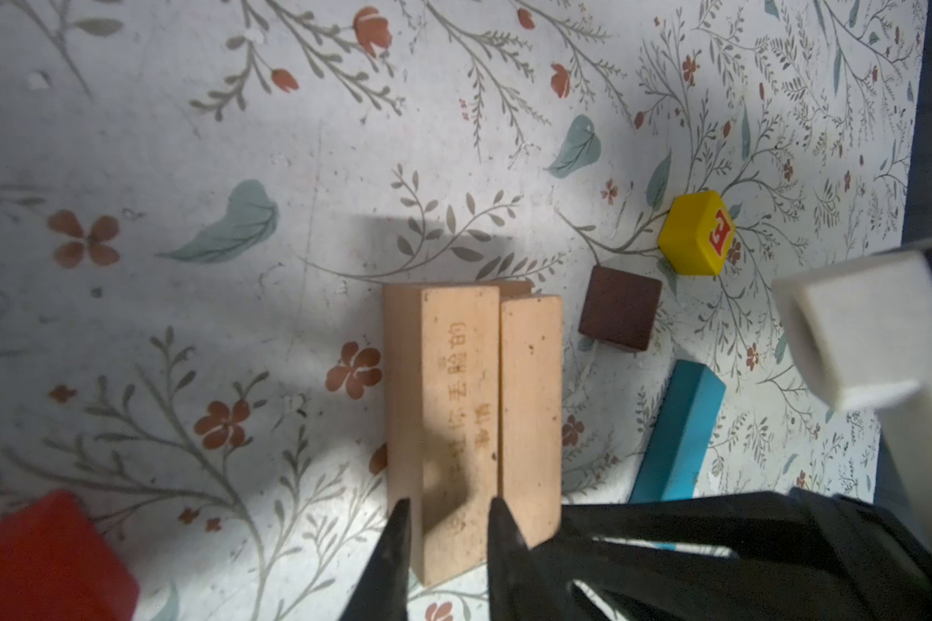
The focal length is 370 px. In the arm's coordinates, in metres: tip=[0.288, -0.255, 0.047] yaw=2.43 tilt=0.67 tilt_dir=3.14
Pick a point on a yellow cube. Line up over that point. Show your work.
Yellow cube: at (697, 230)
Going straight down, the gripper lands at: (434, 512)
Offset right in the image ≈ 0.145 m
Offset up in the image ≈ 0.081 m
Image right, in the arm's axes = (cos(yaw), sin(yaw)) = (cos(2.43), sin(2.43)) = (-0.757, 0.653)
Image up, in the arm's axes = (-sin(yaw), cos(yaw)) = (-0.653, -0.757)
Move = offset right * image right + offset up * image up = 0.145 * (-0.757, 0.653) + 0.081 * (-0.653, -0.757) = (-0.163, 0.033) m
Goal = tip + move = (0.288, -0.255) + (-0.163, 0.033) = (0.125, -0.222) m
Length of the move = sqrt((-0.163)^2 + 0.033^2) = 0.166 m
Lined up already (within 0.02 m)? 0.166 >= 0.02, so no
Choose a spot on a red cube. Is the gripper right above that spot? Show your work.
Red cube: at (36, 580)
Going straight down, the gripper lands at: (434, 512)
Offset right in the image ≈ -0.078 m
Offset up in the image ≈ 0.004 m
Image right, in the arm's axes = (cos(yaw), sin(yaw)) = (cos(2.43), sin(2.43)) = (-0.757, 0.653)
Image up, in the arm's axes = (-sin(yaw), cos(yaw)) = (-0.653, -0.757)
Move = offset right * image right + offset up * image up = -0.078 * (-0.757, 0.653) + 0.004 * (-0.653, -0.757) = (0.056, -0.054) m
Goal = tip + move = (0.288, -0.255) + (0.056, -0.054) = (0.344, -0.309) m
Length of the move = sqrt(0.056^2 + (-0.054)^2) = 0.078 m
Lined up (within 0.02 m)? 0.078 >= 0.02, so no
